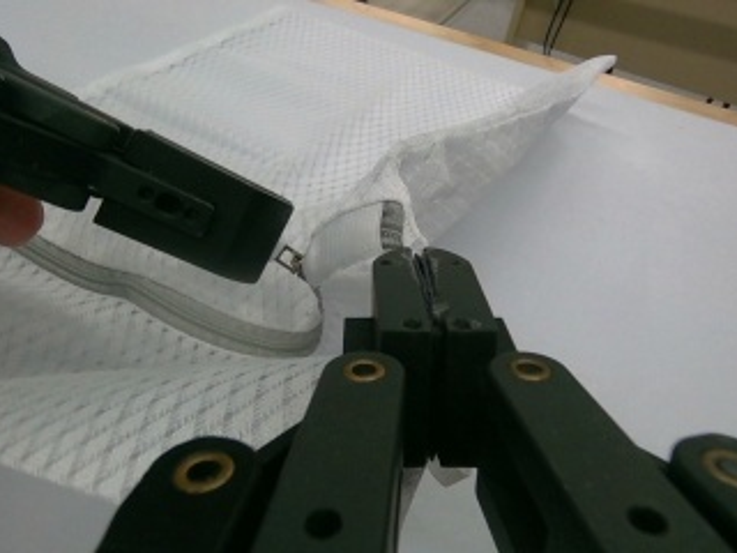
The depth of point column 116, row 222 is 113mm.
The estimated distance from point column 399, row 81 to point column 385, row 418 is 333mm.
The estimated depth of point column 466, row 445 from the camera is 80mm.
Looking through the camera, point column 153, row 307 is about 196mm away.
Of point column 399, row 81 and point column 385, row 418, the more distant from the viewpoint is point column 399, row 81.
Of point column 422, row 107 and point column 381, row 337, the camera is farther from point column 422, row 107.
